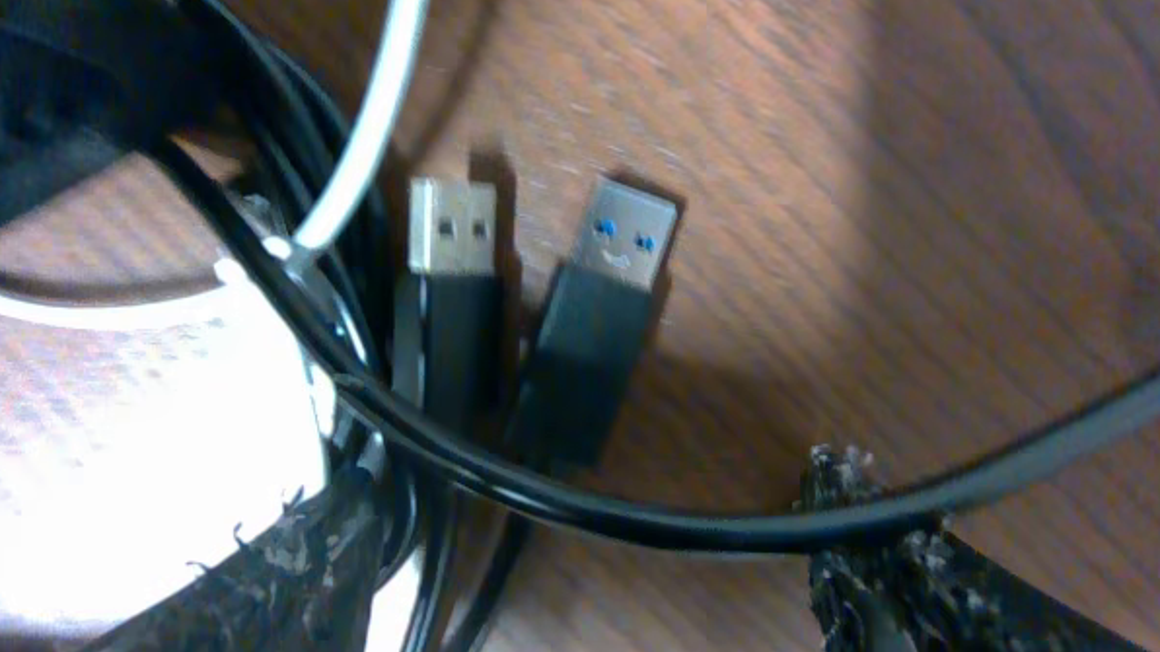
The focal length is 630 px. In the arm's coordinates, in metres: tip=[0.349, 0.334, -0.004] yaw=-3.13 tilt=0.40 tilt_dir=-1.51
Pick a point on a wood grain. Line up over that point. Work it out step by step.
Wood grain: at (913, 117)
Spot straight below the gripper: (575, 523)
Error right in the picture ≈ 0.050 m
Error up in the picture ≈ 0.062 m
Picture right, in the arm's axes = (cos(yaw), sin(yaw)) = (cos(-3.13), sin(-3.13)) = (-1.000, -0.012)
Picture up, in the arm's axes = (-sin(yaw), cos(yaw)) = (0.012, -1.000)
Move = error right · picture right + error up · picture up = 0.050 · (-1.000, -0.012) + 0.062 · (0.012, -1.000) = (-0.049, -0.063) m
New position = tip + move = (0.349, 0.334) + (-0.049, -0.063) = (0.300, 0.271) m
Length of the move = √((-0.049)² + (-0.063)²) = 0.080 m
Lined up already (within 0.02 m)? 0.080 ≥ 0.02, so no
